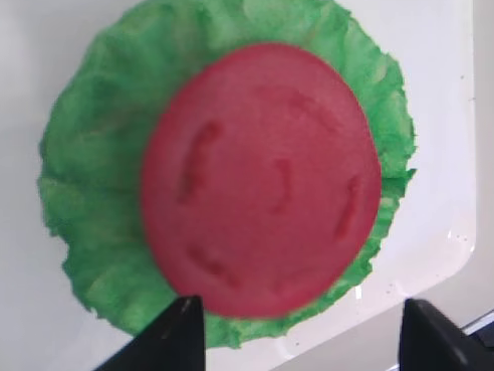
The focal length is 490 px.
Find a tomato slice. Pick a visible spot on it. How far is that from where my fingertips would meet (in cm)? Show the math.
Where the fingertips would meet: at (304, 317), depth ≈ 12.1 cm
Tomato slice: at (262, 178), depth ≈ 13.6 cm
Ahead = object depth − fingertip depth = 13.6 − 12.1 = 1.5 cm
Right of the fingertips ≈ -1.2 cm
Down from the fingertips ≈ -3.5 cm
Straight-line distance = √(ahead² + right² + down²) = √(1.5² + (-1.2)² + (-3.5)²) = 4.0 cm
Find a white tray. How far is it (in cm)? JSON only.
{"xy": [461, 40], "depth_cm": 20.1}
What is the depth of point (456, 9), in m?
0.195
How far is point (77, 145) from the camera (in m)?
0.127
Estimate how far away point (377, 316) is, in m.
0.231
